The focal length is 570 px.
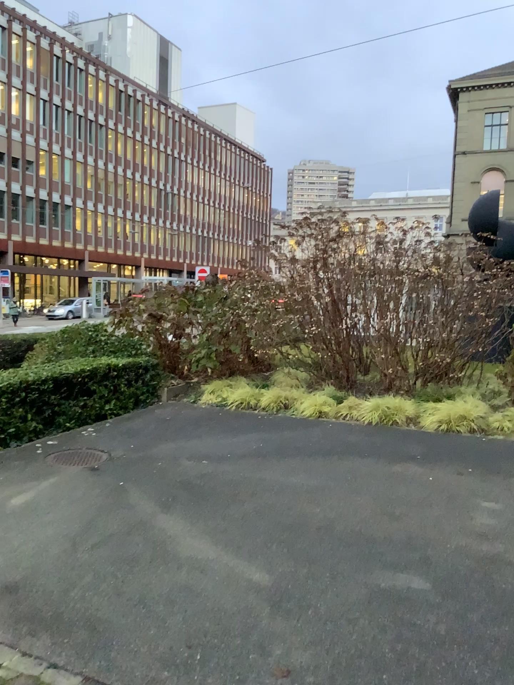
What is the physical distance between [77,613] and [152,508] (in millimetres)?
1512

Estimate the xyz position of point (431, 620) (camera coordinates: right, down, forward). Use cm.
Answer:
(89, 145, 289)

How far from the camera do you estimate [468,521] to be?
4.20 meters

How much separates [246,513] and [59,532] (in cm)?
135

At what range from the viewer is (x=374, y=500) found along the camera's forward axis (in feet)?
15.1

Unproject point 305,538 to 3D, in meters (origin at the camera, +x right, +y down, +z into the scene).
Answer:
(0.34, 1.39, 3.89)

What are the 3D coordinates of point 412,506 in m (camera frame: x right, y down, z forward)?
(1.23, 1.35, 4.50)

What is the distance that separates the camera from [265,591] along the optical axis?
316 cm

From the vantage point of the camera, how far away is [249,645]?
2.65m

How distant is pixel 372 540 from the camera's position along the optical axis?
385 cm

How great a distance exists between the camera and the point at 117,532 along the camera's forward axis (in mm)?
3941

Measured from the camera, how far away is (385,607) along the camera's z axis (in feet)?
9.86

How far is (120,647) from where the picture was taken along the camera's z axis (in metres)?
2.61

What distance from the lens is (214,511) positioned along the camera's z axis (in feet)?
14.4
